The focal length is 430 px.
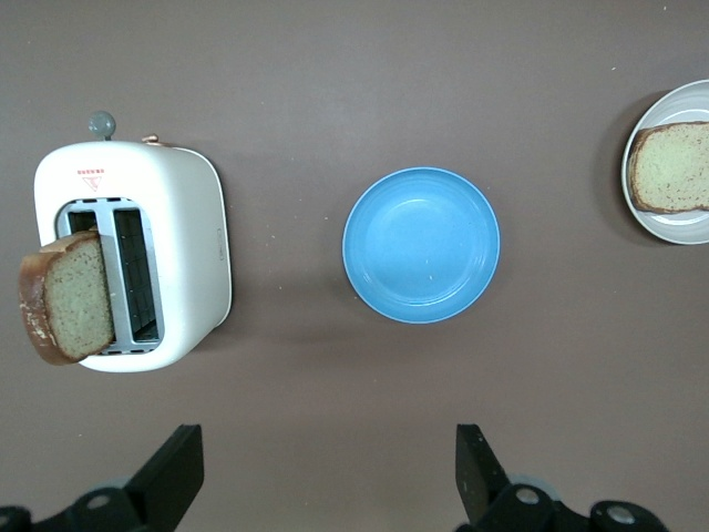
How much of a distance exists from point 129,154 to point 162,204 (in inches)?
2.05

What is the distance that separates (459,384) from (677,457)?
1.162ft

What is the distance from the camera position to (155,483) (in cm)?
11.6

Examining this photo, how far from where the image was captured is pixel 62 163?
38.0cm

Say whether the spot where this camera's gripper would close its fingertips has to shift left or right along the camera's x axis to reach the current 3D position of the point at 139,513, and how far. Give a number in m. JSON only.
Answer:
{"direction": "left", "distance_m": 0.046}

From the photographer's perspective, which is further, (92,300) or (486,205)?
(486,205)

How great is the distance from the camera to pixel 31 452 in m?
0.61

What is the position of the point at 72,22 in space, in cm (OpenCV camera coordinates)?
(-33.7, -29.3, 50.3)

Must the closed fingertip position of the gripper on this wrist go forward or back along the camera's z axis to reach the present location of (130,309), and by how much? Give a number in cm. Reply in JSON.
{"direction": "forward", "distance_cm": 25.2}

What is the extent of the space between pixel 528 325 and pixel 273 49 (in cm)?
48.6

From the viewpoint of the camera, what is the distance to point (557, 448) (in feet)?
2.06

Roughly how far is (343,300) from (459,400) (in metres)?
0.22

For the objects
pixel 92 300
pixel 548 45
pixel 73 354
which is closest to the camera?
pixel 73 354

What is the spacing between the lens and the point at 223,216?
0.53m

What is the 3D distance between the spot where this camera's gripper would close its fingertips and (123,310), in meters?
0.33

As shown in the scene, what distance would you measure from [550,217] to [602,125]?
129mm

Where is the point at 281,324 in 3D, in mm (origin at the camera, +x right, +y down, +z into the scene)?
(-103, 72, 581)

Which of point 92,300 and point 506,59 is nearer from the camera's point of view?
point 92,300

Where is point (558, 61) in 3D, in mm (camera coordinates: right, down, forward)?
(246, -256, 522)

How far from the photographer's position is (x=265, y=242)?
55.9 centimetres

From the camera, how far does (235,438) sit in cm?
61.4

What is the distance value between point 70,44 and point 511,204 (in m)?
0.57

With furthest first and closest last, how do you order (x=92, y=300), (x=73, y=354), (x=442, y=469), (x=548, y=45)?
(x=442, y=469) → (x=548, y=45) → (x=92, y=300) → (x=73, y=354)

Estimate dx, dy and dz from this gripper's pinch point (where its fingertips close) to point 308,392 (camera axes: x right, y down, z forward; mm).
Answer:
(-59, 109, 438)

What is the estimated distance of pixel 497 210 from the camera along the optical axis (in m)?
0.56

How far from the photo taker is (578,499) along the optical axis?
2.116 ft

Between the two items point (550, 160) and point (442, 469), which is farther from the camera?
point (442, 469)
